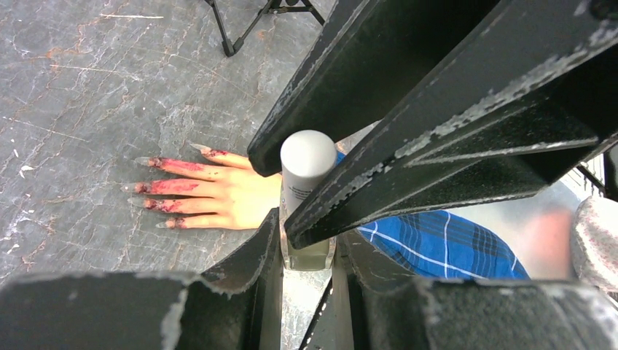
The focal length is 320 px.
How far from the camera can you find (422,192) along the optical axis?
0.301 feet

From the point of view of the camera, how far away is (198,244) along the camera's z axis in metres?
0.342

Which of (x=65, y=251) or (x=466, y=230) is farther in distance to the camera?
(x=466, y=230)

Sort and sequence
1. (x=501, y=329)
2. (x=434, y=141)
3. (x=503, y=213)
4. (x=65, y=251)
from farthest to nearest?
(x=503, y=213)
(x=65, y=251)
(x=434, y=141)
(x=501, y=329)

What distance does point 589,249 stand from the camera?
600 millimetres

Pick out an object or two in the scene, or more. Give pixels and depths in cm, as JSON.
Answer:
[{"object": "nails", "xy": [142, 188], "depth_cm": 32.4}, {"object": "counter", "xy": [73, 87], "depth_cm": 33.4}, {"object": "bottle", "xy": [307, 159], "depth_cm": 8.4}]

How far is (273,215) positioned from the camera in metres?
0.131

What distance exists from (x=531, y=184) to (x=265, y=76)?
409 millimetres

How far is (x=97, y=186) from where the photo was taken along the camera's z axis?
31.6 cm

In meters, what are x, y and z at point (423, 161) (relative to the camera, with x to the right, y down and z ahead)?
(0.025, -0.003, 0.072)

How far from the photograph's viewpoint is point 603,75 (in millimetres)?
68

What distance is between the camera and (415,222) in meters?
0.432

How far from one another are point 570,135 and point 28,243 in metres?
0.383

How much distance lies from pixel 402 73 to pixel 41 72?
395mm

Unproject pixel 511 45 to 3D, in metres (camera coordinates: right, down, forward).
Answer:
(0.033, -0.022, 0.052)

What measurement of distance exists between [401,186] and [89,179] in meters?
0.342

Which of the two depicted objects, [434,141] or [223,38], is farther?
[223,38]

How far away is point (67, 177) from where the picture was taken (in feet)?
1.007
